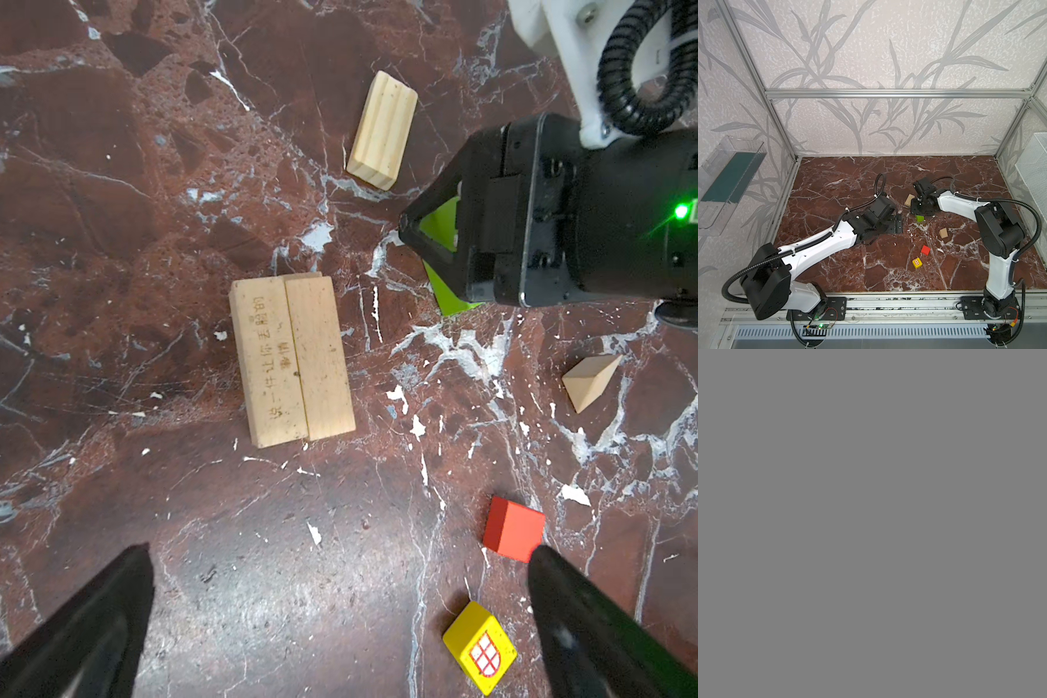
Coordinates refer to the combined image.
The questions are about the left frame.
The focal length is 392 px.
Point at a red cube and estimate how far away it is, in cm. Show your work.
Pixel: (514, 536)
Edges: (486, 521), (542, 540)
Size in the image = sqrt((542 - 486)**2 + (540 - 521)**2) = 59 px
Physical size ~ 3.6 cm
Distance = focal length * physical size / size in the image = 392 * 3.6 / 59 = 23.9 cm
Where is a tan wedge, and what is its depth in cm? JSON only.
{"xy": [589, 376], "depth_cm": 26.4}
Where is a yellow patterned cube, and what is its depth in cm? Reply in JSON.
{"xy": [482, 646], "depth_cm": 22.1}
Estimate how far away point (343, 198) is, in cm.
24.1
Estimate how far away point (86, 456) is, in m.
0.185
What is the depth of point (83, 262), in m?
0.192
